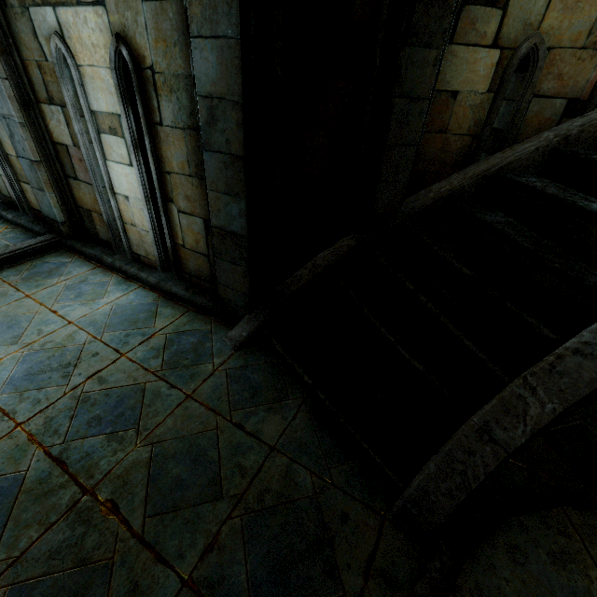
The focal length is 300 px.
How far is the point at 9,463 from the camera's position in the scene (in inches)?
88.0

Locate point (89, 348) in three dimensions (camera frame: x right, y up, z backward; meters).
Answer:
(-2.24, -0.53, -3.19)

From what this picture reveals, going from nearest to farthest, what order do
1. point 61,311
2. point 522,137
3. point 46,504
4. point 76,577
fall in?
1. point 76,577
2. point 46,504
3. point 522,137
4. point 61,311

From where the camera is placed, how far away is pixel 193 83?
2.57 m

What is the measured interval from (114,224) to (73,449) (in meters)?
3.13

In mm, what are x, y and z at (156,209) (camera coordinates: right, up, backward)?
(-1783, 1117, -3742)

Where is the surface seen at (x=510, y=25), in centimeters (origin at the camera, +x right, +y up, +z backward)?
(200, 257, -282)

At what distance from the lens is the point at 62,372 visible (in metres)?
2.92

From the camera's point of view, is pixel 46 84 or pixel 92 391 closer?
pixel 92 391

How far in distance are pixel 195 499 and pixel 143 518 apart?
1.11 ft

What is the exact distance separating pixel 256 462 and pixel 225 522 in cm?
44

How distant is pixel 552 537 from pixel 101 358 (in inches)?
161

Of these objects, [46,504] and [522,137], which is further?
[522,137]

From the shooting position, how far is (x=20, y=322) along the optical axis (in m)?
3.44

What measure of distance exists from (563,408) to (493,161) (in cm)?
263

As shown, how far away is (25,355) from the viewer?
3.05 meters

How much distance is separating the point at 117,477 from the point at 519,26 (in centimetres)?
523

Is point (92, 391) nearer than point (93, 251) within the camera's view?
Yes

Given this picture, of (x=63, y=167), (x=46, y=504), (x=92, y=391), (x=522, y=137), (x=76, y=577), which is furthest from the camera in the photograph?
(x=63, y=167)

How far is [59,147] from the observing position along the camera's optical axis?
4047mm

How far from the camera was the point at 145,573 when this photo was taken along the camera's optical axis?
180 cm

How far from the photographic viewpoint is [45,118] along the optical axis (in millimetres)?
3875

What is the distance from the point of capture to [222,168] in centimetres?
264
